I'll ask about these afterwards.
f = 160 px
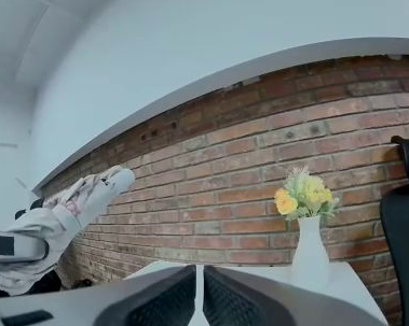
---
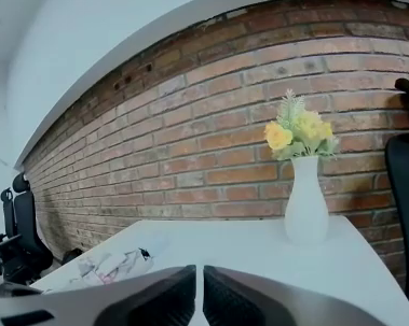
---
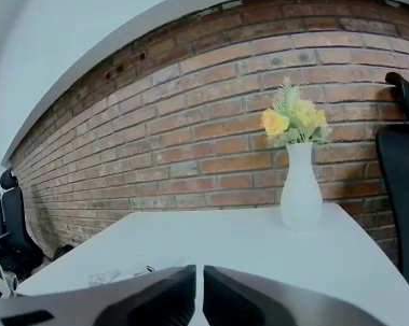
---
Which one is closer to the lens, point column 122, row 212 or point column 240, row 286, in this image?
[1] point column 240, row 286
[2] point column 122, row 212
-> [1] point column 240, row 286
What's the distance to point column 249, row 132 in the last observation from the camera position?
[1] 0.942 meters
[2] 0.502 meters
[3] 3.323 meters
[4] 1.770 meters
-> [2] 0.502 meters
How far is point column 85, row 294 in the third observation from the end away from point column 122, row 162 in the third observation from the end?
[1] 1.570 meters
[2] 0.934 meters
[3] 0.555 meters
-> [2] 0.934 meters
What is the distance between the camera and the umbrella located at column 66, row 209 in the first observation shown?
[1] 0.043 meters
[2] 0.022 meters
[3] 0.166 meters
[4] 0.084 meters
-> [3] 0.166 meters
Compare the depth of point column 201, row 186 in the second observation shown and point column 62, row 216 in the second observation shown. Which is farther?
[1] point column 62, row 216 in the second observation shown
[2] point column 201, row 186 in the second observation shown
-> [1] point column 62, row 216 in the second observation shown
